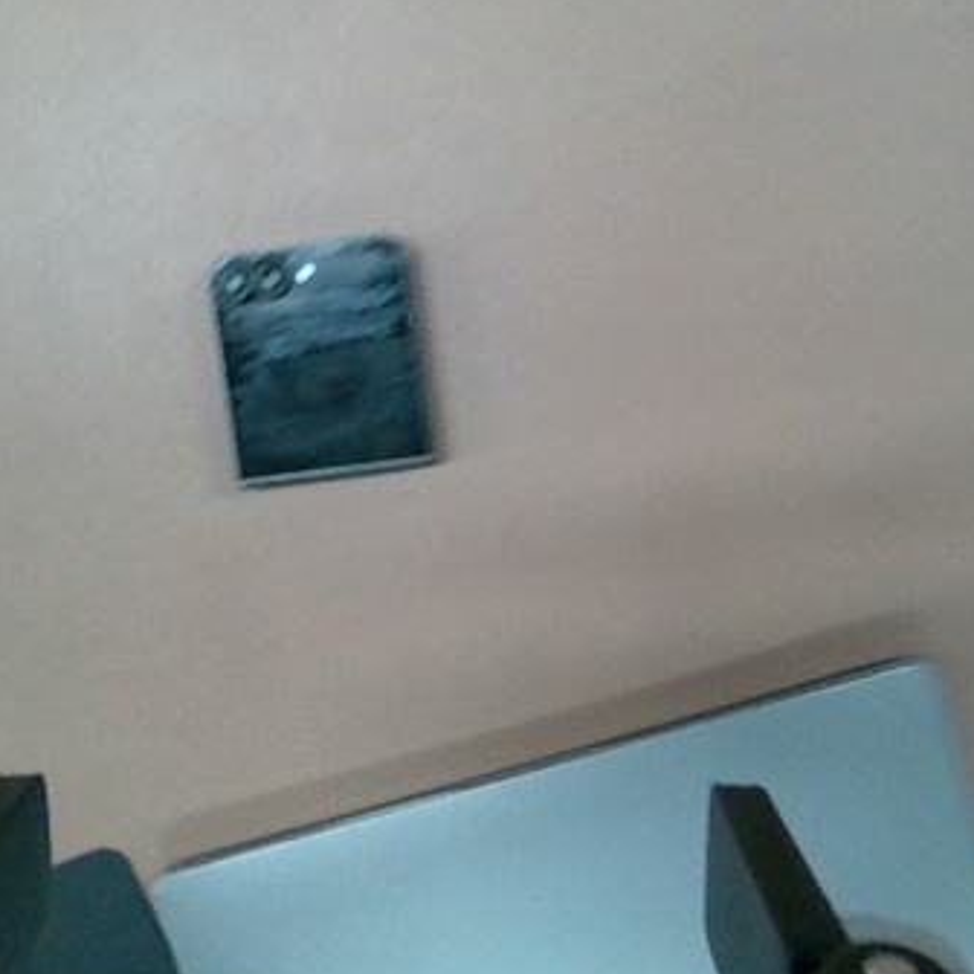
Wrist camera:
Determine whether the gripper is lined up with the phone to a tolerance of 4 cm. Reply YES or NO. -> NO
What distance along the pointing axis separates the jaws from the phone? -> 24.7 cm
